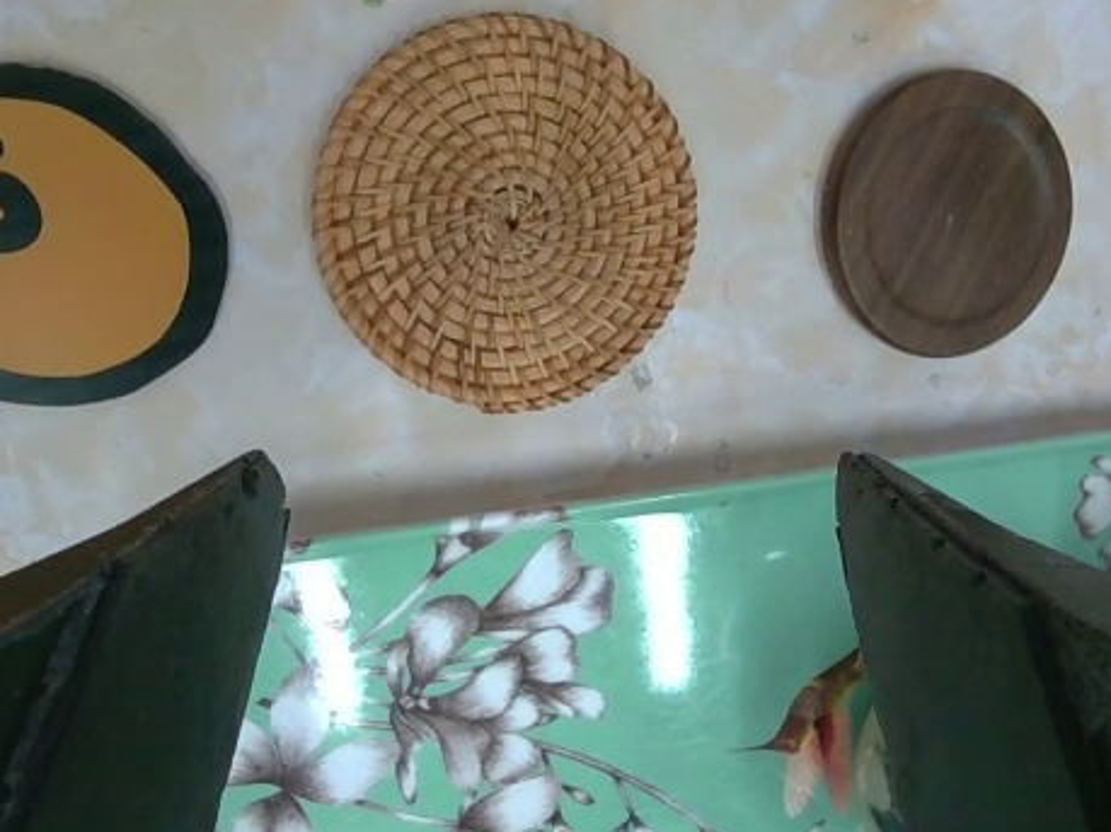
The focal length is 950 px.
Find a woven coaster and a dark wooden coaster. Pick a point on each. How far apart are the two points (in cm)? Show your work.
Woven coaster: pixel (507, 214), depth ≈ 25.9 cm
Dark wooden coaster: pixel (947, 177), depth ≈ 29.4 cm
Difference in the image plane ≈ 13.7 cm
Depth difference = 29.4 − 25.9 = 3.5 cm
Straight-line distance = √(difference in the image plane² + depth difference²) = √(13.7² + 3.5²) = 14.1 cm
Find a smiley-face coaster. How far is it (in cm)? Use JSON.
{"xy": [22, 238], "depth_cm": 22.9}
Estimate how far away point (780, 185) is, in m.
0.28
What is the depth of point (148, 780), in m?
0.10
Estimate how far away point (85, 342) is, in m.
0.24
